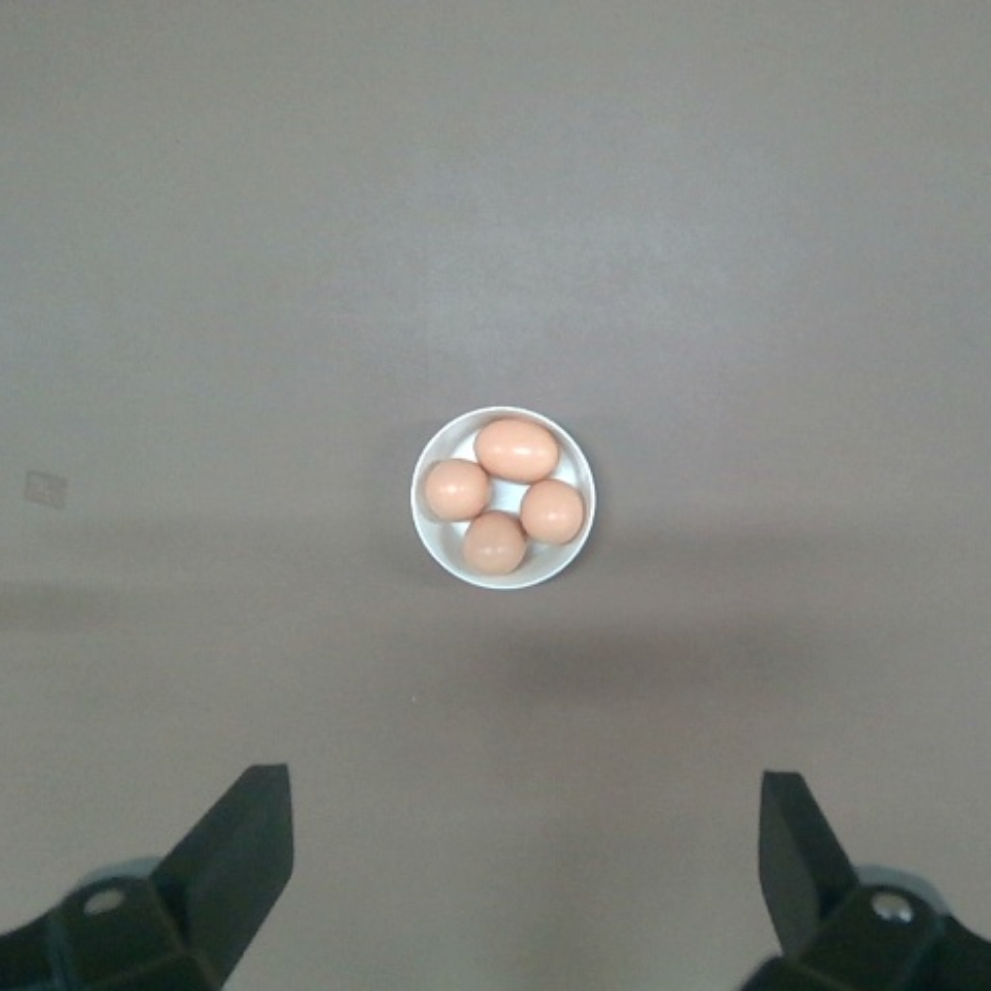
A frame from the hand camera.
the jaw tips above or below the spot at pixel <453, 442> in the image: below
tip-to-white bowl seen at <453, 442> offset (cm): 7.4 to the left, 5.4 up, 37.8 forward
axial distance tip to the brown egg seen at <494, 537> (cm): 35.6
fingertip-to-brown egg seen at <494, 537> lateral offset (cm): 4.5 to the left
